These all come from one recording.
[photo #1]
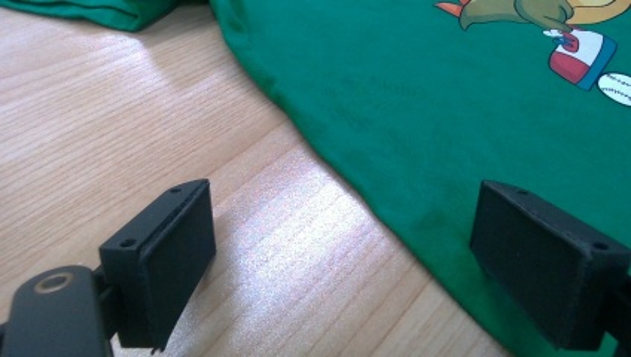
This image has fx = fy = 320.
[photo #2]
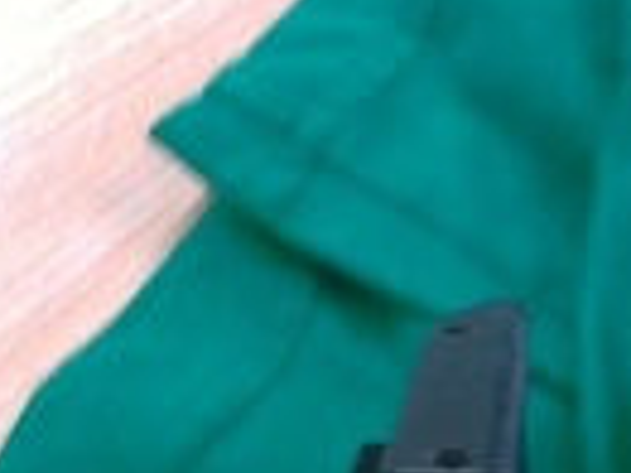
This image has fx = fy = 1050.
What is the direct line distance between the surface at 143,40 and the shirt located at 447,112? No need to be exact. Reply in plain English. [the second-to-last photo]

The distance of the surface at 143,40 from the shirt located at 447,112 is about 14 cm.

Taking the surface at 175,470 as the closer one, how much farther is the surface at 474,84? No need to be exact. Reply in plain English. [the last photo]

The range offset of the surface at 474,84 beyond the surface at 175,470 is 3 cm.

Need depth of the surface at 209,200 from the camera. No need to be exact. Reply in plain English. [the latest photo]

The distance from the camera to the surface at 209,200 is 19 cm.

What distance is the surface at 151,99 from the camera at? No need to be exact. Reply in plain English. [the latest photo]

The surface at 151,99 lies at roughly 20 cm from the camera.

